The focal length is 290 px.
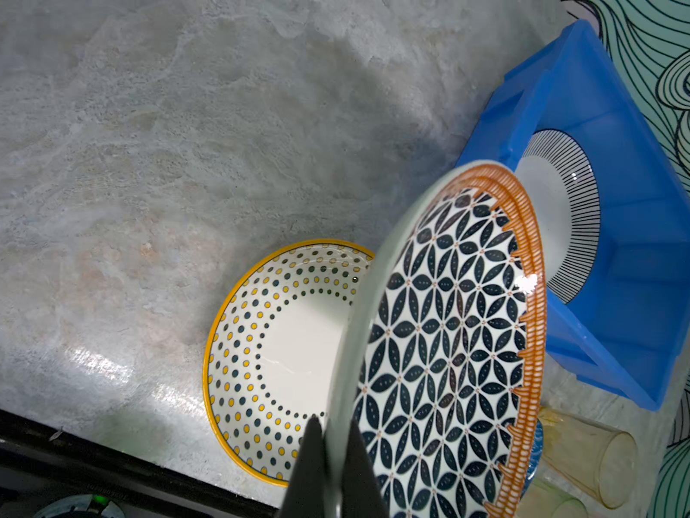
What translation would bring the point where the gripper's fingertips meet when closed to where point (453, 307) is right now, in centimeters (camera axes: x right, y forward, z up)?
(7.3, 8.9, 2.5)

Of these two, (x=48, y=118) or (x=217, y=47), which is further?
(x=217, y=47)

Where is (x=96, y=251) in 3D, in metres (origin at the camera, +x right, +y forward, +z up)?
(-0.192, 0.213, 0.005)

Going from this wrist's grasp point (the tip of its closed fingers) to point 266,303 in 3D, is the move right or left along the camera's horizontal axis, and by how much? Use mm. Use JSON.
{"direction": "left", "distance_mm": 66}

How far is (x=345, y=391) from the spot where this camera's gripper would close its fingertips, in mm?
27

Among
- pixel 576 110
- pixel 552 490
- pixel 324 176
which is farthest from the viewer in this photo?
pixel 576 110

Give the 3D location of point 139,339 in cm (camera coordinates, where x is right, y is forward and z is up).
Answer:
(-16.7, 22.4, -6.1)

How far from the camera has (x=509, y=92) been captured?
0.34 m

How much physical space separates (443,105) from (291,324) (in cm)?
29.4

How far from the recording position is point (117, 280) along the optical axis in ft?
0.72

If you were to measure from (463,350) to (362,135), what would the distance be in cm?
21.9

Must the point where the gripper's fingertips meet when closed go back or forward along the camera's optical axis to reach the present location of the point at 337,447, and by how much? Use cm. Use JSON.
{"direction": "back", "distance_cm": 1.8}

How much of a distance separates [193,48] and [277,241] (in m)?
0.17

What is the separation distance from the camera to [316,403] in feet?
0.93

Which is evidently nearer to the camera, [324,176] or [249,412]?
[249,412]

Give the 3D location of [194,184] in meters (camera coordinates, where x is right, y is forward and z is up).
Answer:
(-0.129, 0.242, 0.059)

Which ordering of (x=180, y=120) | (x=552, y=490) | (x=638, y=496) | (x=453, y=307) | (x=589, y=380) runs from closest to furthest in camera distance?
(x=453, y=307) → (x=180, y=120) → (x=552, y=490) → (x=589, y=380) → (x=638, y=496)

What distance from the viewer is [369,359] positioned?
0.427ft

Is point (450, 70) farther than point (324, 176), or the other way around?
point (450, 70)

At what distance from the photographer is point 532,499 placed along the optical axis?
0.32 metres

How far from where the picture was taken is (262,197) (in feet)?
0.88

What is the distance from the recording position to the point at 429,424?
0.557 ft

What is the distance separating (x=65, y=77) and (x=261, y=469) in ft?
1.06

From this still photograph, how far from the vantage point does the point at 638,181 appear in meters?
0.40

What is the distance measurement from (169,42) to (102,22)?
4.6 centimetres

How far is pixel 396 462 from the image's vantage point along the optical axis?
0.15 m

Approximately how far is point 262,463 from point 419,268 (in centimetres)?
20.9
